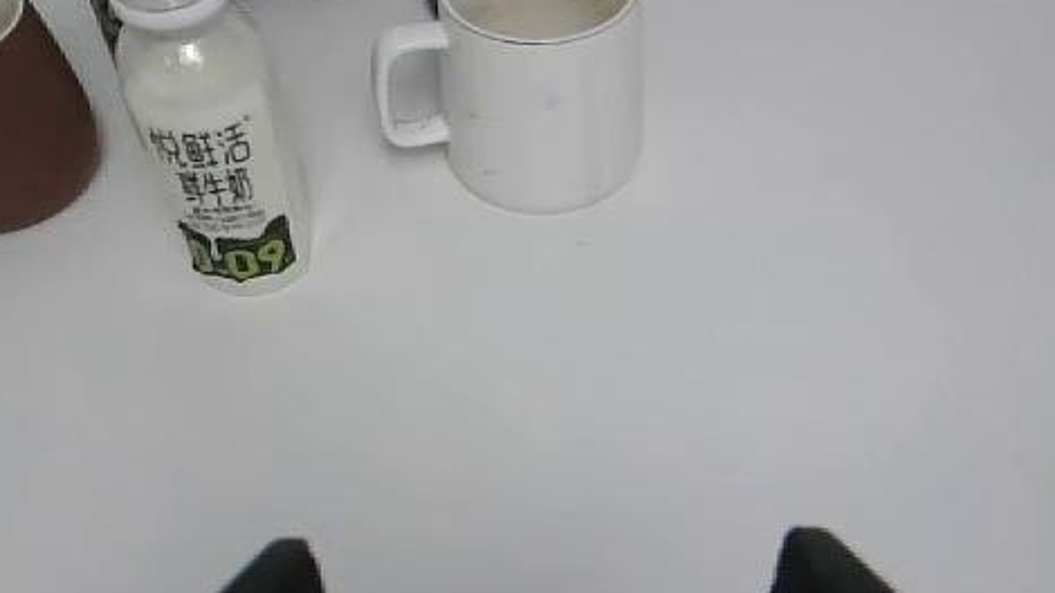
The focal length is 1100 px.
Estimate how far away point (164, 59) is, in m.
0.37
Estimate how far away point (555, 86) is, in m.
0.43
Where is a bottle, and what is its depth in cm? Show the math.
Pixel: (196, 84)
Opposite edges: (138, 130), (270, 86)
Span in pixels = sqrt((270 - 138)^2 + (130 - 86)^2) = 139 px
True span: about 4.8 cm
Distance = focal length * true span / span in pixels = 1100 * 4.8 / 139 = 38.0 cm
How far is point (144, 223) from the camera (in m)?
0.47
